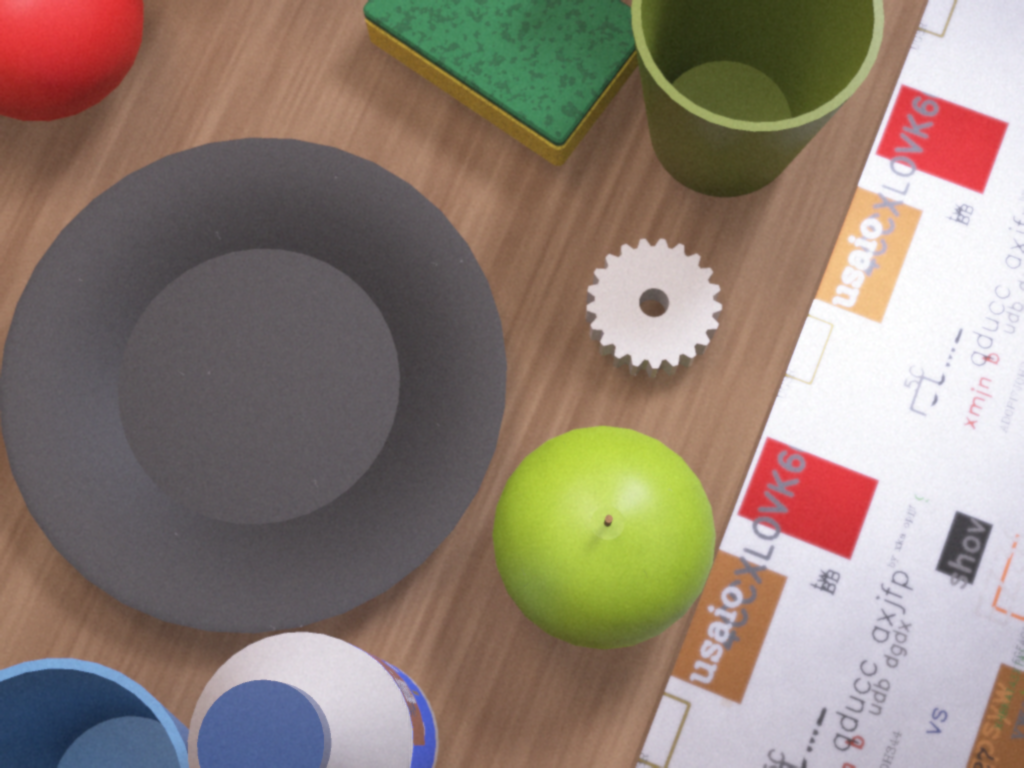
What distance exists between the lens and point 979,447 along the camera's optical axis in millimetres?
1325

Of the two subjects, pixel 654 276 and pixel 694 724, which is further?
pixel 694 724

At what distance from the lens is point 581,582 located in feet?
1.611

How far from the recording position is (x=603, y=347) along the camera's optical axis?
1.842 feet

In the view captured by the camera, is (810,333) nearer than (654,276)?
No

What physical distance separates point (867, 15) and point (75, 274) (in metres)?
0.296

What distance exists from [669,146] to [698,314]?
0.201ft

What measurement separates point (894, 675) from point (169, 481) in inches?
34.28

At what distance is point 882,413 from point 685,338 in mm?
817

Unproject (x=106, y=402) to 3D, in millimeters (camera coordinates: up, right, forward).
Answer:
(-7, -149, 568)

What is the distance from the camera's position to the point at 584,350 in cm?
57.5

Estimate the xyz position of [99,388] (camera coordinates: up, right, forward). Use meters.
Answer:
(-0.002, -0.151, 0.568)

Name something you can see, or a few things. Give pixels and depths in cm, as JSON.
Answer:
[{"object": "cup", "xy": [747, 82], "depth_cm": 59.3}, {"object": "gear", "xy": [663, 286], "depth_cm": 56.3}]

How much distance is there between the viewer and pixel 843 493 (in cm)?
131.9

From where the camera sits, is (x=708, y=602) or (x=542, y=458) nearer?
(x=542, y=458)

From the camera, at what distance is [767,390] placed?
1.870 ft

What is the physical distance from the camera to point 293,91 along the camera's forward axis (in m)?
0.600

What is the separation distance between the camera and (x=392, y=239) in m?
0.573
